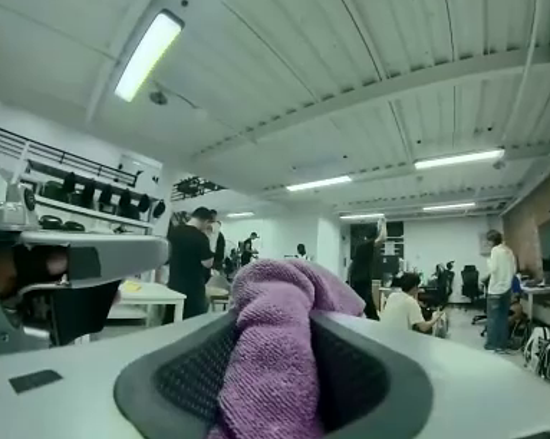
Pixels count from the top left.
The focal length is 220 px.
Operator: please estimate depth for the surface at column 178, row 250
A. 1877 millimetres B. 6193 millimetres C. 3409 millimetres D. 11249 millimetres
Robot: A
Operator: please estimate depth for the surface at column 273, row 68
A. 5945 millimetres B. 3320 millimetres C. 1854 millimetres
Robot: C
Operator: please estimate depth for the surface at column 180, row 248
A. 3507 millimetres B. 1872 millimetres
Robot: B
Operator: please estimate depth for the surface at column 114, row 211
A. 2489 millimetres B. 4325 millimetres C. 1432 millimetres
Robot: A
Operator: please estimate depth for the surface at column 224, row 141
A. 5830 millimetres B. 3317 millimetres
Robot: B
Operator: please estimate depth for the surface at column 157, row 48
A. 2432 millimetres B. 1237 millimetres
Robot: B
